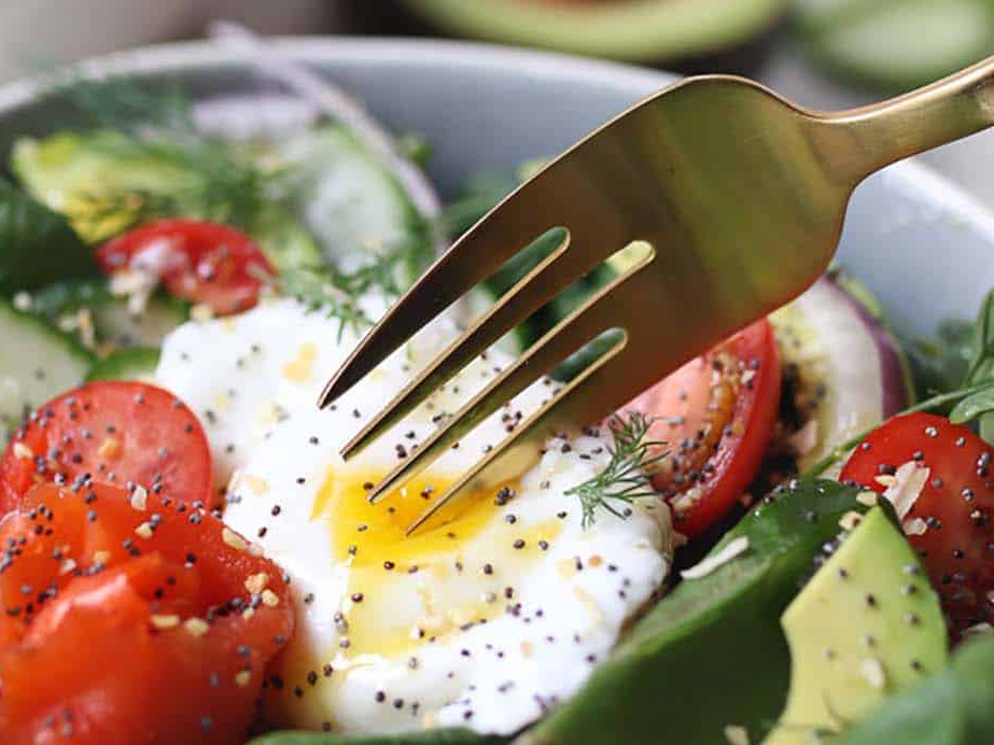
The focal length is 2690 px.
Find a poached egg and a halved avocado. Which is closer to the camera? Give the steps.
Poached egg: at (424, 587), depth: about 34.2 cm
Halved avocado: at (628, 27), depth: about 54.2 cm
Compare the depths: 34.2 < 54.2
Closer to the camera: poached egg
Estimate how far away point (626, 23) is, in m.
0.545
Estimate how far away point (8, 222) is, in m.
0.394
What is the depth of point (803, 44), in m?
0.574
